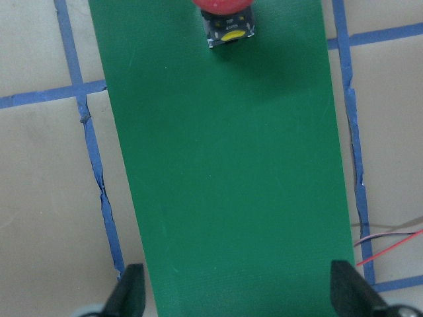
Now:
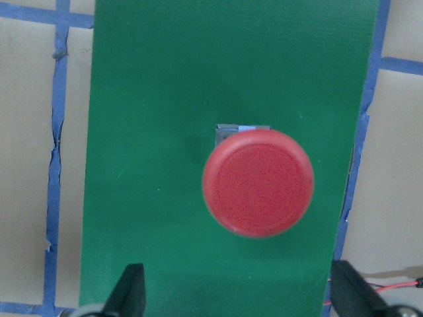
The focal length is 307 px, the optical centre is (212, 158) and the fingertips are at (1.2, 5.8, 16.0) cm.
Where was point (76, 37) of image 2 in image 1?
[94, 100]
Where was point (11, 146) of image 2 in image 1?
[67, 201]
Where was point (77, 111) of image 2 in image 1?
[112, 159]
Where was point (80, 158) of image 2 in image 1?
[125, 195]
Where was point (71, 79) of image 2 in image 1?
[99, 135]
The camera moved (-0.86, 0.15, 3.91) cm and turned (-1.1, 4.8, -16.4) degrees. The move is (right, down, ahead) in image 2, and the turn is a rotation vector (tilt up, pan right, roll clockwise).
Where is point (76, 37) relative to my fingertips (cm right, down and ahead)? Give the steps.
Match in image 1: (94, 100)
Lens distortion: small
Without the rotation = (94, 100) rotated by (1.1, -4.8, 16.4) degrees = (86, 56)
Parallax in y = 56 − 37 = 19 px
Pixels from centre = 56 − 158 = -102 px
Depth = (focal length × move down − pixels from centre × move ahead) / parallax = (307 × 0.15 − (-102) × 3.91) / 19 = (46.05 − (-398.82)) / 19 = 444.87 / 19 = 23.4 cm
Right of the camera = (x − centre x) × depth / focal length = (76 − 212) × 23.4 / 307 = -10.4 cm
Down from the camera = (y − centre y) × depth / focal length = (37 − 158) × 23.4 / 307 = -9.2 cm
From the fingertips = (right, down, depth) − fingertips = (-10.4, -9.2, 23.4) − (1.2, 5.8, 16.0) = (-11.6, -15.0, 7.4) cm
Between the fingers? no
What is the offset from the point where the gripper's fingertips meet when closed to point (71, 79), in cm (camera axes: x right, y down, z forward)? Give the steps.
Match in image 1: (99, 135)
Lens distortion: small
Without the rotation = (99, 135) rotated by (1.1, -4.8, 16.4) degrees = (81, 92)
Parallax in y = 92 − 79 = 13 px
Pixels from centre = 92 − 158 = -66 px
Depth = (focal length × move down − pixels from centre × move ahead) / parallax = (307 × 0.15 − (-66) × 3.91) / 13 = (46.05 − (-258.06)) / 13 = 304.11 / 13 = 23.4 cm
Right of the camera = (x − centre x) × depth / focal length = (71 − 212) × 23.4 / 307 = -10.7 cm
Down from the camera = (y − centre y) × depth / focal length = (79 − 158) × 23.4 / 307 = -6.0 cm
From the fingertips = (right, down, depth) − fingertips = (-10.7, -6.0, 23.4) − (1.2, 5.8, 16.0) = (-11.9, -11.8, 7.4) cm
Between the fingers? no
